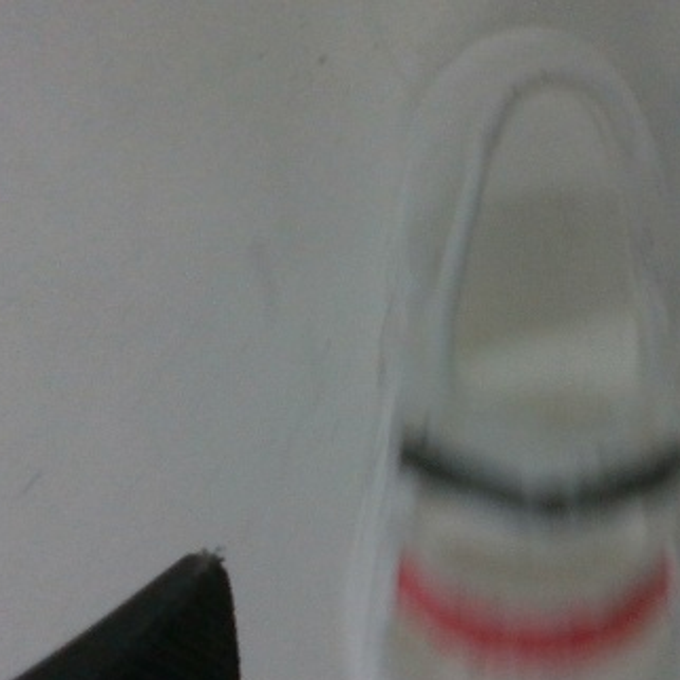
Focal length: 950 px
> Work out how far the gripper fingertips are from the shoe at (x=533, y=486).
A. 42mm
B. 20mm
A.
